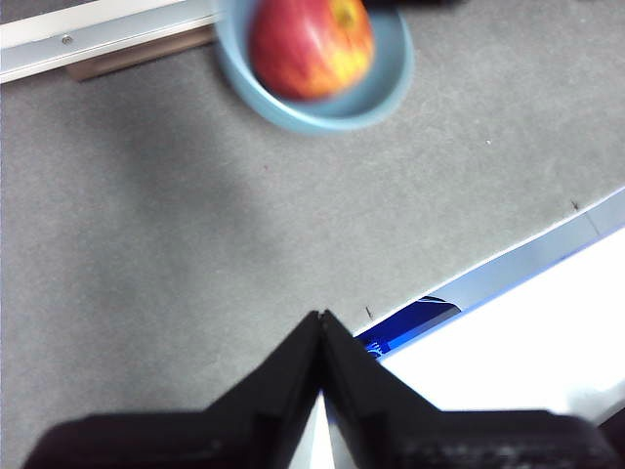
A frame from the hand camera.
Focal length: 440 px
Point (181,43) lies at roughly 36 cm from the camera.
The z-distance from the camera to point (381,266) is 35 cm.
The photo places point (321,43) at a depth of 29 cm.
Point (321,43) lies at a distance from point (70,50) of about 17 cm.
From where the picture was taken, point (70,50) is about 30 cm away.
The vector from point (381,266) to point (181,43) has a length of 24 cm.
